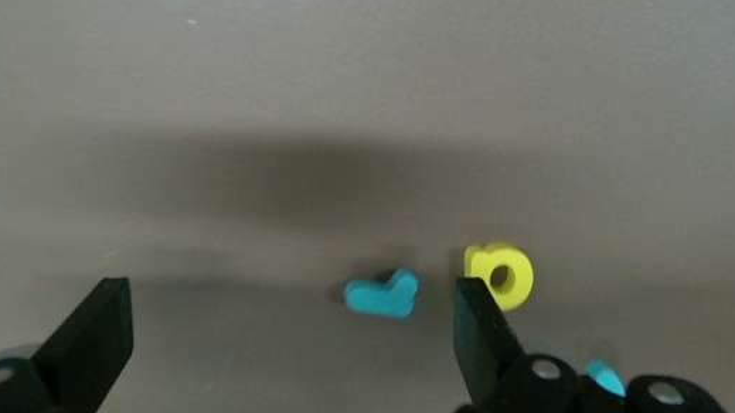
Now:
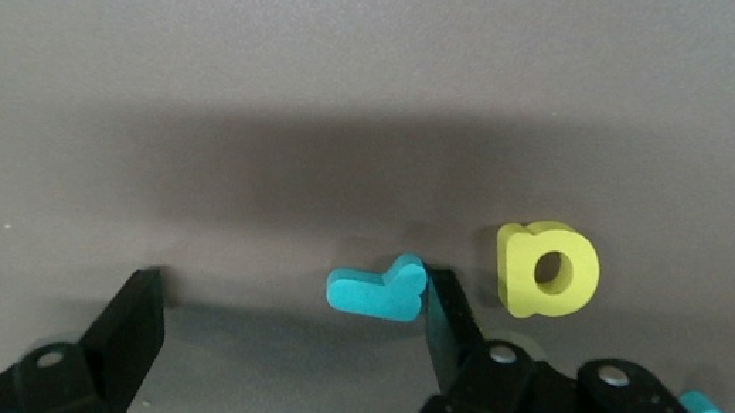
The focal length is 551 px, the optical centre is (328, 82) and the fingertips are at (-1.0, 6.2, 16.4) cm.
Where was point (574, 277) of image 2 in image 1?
[516, 283]
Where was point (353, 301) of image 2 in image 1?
[365, 304]
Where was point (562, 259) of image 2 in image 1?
[508, 270]
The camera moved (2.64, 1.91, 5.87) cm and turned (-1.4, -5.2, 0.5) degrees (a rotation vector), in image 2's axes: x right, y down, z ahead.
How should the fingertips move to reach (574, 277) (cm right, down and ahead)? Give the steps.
In image 1: (516, 283)
Lens distortion: small
With the camera's turn undone = (516, 283) rotated by (1.4, 5.2, -0.5) degrees = (574, 273)
Disparity in y = 273 − 277 = -4 px, too small to triangulate
Depth ≈ 14.4 cm
Right of the camera = (x − centre x) × depth / focal length = (574 − 328) × 14.4 / 551 = 6.4 cm
Down from the camera = (y − centre y) × depth / focal length = (277 − 82) × 14.4 / 551 = 5.1 cm
Offset = (right, down, depth) − fingertips = (6.4, 5.1, 14.4) − (-1.0, 6.2, 16.4) = (7.4, -1.1, -2.0) cm
Between the fingers? no
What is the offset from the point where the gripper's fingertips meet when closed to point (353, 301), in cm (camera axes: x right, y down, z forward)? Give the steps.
In image 1: (365, 304)
Lens distortion: small
With the camera's turn undone = (365, 304) rotated by (1.4, 5.2, -0.5) degrees = (417, 290)
Disparity in x = 417 − 353 = 64 px
Pixels from centre = 417 − 328 = 89 px
Depth = (focal length × move right − pixels from centre × move ahead) / disparity = (551 × 2.64 − 89 × 5.87) / 64 = (1454.64 − 522.43) / 64 = 932.21 / 64 = 14.6 cm
Right of the camera = (x − centre x) × depth / focal length = (353 − 328) × 14.6 / 551 = 0.7 cm
Down from the camera = (y − centre y) × depth / focal length = (301 − 82) × 14.6 / 551 = 5.8 cm
Offset = (right, down, depth) − fingertips = (0.7, 5.8, 14.6) − (-1.0, 6.2, 16.4) = (1.7, -0.4, -1.8) cm
Between the fingers? yes
